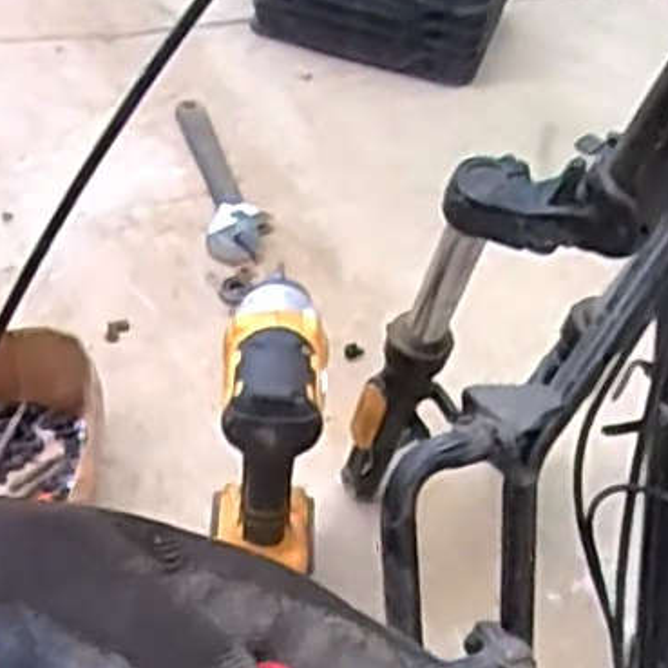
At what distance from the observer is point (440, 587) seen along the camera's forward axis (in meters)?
0.869

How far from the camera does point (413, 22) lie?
1.342m

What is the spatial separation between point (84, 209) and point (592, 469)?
2.006 feet

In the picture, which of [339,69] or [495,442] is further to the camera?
[339,69]

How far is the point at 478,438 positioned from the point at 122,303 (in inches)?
22.34

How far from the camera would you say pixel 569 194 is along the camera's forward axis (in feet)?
1.976

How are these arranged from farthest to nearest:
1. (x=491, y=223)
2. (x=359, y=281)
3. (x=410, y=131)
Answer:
(x=410, y=131) → (x=359, y=281) → (x=491, y=223)

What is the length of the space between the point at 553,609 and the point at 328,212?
0.540m

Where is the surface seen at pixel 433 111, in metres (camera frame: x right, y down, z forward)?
(0.119, -0.266, 1.288)

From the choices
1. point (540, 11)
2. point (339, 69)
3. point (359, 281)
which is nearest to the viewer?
point (359, 281)

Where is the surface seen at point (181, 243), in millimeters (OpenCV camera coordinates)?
(-155, -93, 1098)

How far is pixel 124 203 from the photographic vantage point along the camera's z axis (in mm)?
1076

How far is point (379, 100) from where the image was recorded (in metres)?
1.345

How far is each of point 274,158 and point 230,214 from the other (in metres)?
0.130

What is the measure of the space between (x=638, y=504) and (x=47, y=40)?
1.058m

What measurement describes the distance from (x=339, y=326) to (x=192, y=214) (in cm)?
22.6

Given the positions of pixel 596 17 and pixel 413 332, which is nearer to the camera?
pixel 413 332

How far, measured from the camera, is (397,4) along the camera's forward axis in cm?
132.5

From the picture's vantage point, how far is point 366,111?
52.50 inches

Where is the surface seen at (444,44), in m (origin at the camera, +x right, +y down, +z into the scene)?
(0.139, -0.365, 1.356)

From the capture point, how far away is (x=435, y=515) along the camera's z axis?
86.5 centimetres

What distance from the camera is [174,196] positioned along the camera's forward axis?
3.735ft

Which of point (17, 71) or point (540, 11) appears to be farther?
point (540, 11)
